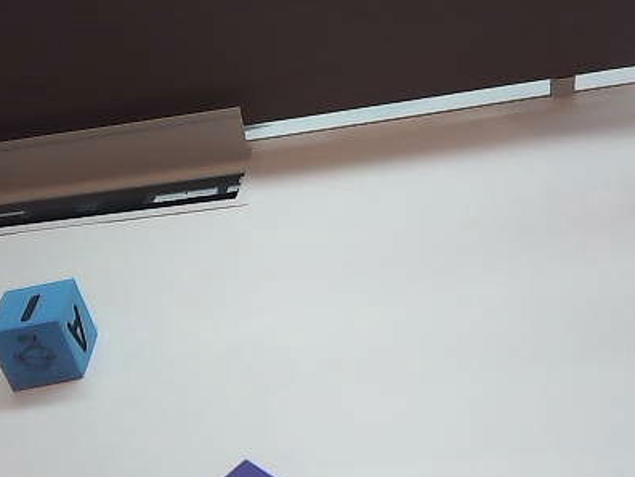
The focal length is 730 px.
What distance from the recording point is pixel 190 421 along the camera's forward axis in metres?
0.432

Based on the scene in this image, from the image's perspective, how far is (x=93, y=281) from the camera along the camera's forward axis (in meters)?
0.601

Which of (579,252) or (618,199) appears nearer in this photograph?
(579,252)

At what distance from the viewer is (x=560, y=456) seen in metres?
0.365

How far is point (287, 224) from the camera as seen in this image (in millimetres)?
630

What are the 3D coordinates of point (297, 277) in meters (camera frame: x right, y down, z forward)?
(-0.015, 0.029, 0.552)

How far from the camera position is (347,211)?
2.073 ft

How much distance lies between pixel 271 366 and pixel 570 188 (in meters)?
0.294

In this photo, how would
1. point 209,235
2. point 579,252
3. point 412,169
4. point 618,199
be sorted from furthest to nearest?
point 412,169 → point 209,235 → point 618,199 → point 579,252

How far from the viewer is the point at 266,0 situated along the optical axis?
712mm

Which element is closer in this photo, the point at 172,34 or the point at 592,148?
the point at 592,148

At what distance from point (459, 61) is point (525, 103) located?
86 mm

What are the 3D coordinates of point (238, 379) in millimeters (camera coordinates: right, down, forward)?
(-51, 90, 458)

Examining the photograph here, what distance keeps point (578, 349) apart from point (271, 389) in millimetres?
184

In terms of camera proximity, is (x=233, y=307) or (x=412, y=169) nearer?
(x=233, y=307)

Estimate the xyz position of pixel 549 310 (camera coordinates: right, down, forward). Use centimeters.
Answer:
(14.7, 4.6, 46.7)

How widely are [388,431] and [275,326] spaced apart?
0.432ft

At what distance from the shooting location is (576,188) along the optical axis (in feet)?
1.960

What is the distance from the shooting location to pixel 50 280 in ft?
2.023

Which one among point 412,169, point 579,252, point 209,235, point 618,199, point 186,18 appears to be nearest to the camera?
point 579,252

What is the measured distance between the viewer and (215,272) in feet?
1.903

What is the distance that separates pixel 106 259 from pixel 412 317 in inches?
11.40

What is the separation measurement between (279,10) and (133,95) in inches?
6.98
